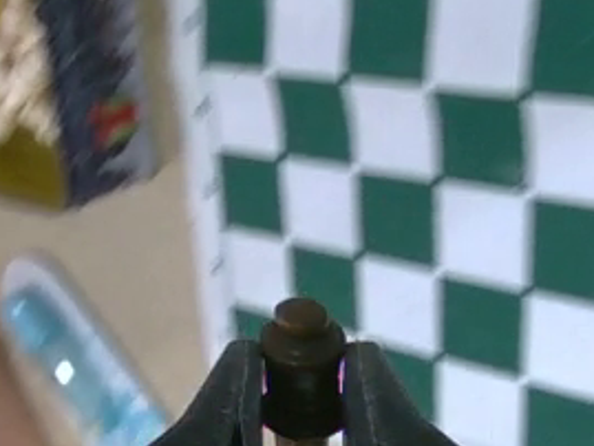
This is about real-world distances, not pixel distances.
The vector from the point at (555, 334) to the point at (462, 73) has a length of 10 cm.
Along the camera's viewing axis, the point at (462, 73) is 34 cm out.
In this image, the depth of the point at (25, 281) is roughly 55 cm.
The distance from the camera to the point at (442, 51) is 34 cm.
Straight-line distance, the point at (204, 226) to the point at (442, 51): 15 cm.
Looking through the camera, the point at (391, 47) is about 35 cm away.
